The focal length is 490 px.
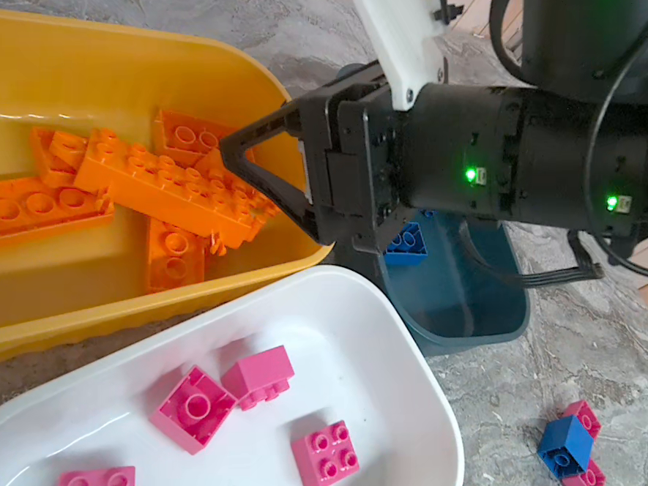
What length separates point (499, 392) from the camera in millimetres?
437

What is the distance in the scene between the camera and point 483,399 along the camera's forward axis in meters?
0.42

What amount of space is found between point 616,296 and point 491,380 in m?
0.33

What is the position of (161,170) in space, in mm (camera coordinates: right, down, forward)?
(-92, -39, 312)

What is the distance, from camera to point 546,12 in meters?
0.16

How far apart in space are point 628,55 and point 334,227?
0.14 metres

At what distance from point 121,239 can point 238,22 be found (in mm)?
250

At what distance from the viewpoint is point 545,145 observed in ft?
0.62

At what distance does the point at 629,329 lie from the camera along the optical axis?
61.4cm

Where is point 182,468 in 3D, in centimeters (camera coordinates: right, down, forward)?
(-7.5, 11.8, 28.2)

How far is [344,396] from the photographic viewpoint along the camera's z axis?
34.9cm

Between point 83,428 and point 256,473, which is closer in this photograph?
point 83,428

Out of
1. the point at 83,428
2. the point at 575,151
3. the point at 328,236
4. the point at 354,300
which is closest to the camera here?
the point at 575,151

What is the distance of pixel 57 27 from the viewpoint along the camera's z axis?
30.1 centimetres

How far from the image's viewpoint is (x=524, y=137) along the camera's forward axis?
0.640 ft

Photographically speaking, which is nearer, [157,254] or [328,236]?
[328,236]

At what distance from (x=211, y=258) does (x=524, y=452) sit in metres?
0.31

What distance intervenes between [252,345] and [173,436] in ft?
0.25

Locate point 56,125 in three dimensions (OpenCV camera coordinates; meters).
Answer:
(-0.162, -0.067, 0.343)

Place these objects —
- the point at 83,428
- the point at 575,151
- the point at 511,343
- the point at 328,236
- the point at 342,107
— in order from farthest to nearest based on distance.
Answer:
the point at 511,343
the point at 83,428
the point at 328,236
the point at 342,107
the point at 575,151

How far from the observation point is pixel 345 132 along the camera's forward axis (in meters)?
0.21

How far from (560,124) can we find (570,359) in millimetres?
415

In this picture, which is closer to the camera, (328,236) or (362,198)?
(362,198)
